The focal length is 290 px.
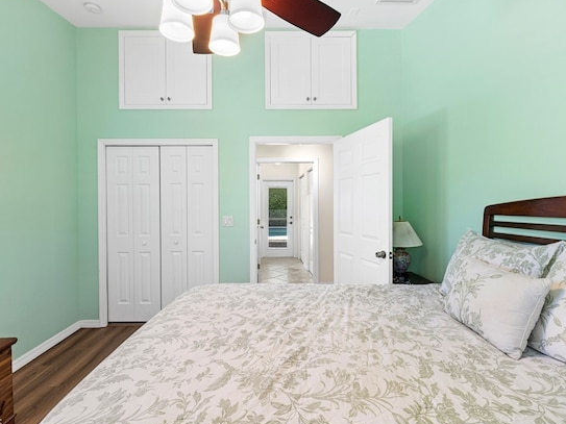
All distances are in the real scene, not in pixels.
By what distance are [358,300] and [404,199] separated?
1737mm

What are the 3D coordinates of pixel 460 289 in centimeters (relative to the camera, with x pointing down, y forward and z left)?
(36, 141, -82)

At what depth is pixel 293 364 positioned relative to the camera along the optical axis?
1020 mm

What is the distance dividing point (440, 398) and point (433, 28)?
9.59ft

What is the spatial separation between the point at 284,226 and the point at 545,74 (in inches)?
260

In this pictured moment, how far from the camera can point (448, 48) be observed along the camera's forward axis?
2.42m

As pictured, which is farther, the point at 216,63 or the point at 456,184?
the point at 216,63

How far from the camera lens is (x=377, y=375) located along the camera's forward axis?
96cm

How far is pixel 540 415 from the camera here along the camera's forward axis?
0.79 m

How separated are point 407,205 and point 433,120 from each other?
87 cm

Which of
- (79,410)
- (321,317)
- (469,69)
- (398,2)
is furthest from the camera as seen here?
(398,2)

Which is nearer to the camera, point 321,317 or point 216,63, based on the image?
point 321,317

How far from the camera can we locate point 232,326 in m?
1.33

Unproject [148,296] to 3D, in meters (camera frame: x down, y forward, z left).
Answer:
(0.92, 3.10, 1.48)

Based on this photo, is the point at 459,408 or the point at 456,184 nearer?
the point at 459,408

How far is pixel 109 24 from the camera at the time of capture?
113 inches

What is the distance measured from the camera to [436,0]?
2587 mm

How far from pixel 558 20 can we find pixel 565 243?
1.19 m

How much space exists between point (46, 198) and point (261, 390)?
2.73 meters

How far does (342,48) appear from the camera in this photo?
307cm

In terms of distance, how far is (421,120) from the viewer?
2794mm

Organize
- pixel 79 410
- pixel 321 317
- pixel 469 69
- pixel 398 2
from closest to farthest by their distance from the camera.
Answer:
pixel 79 410 < pixel 321 317 < pixel 469 69 < pixel 398 2

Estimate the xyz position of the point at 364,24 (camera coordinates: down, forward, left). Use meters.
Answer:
(-1.90, 2.99, -0.81)
